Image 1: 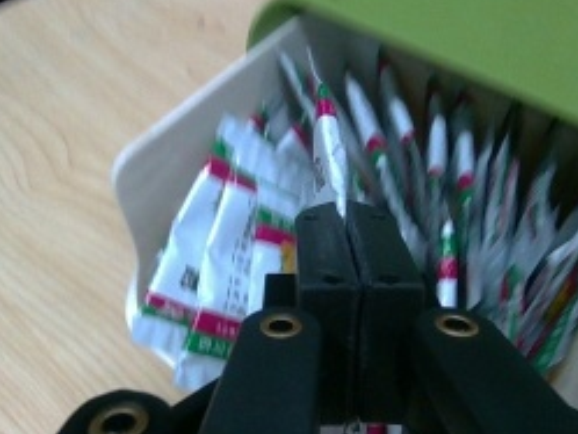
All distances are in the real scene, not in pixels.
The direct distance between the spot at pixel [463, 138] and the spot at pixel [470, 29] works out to 3.5cm.
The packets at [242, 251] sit 16.6cm from the camera.
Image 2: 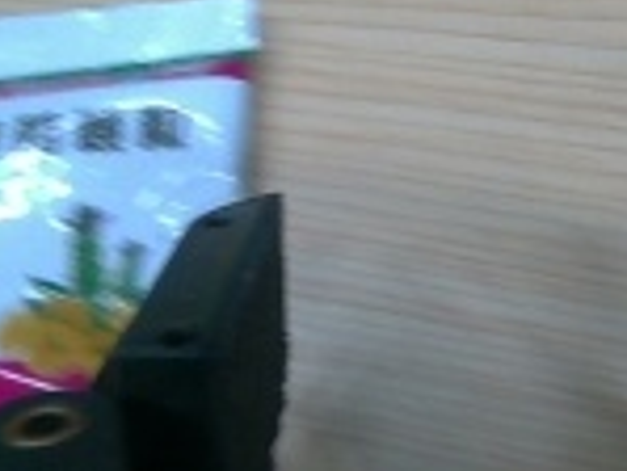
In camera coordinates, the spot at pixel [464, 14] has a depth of 14.9cm.
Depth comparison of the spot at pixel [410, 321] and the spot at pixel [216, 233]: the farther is the spot at pixel [410, 321].
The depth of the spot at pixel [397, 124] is 14.0cm.
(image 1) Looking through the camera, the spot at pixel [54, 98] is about 33.7cm away.
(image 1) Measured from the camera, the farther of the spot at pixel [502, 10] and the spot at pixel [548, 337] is the spot at pixel [502, 10].
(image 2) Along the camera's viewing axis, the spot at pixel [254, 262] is 8.6cm out.
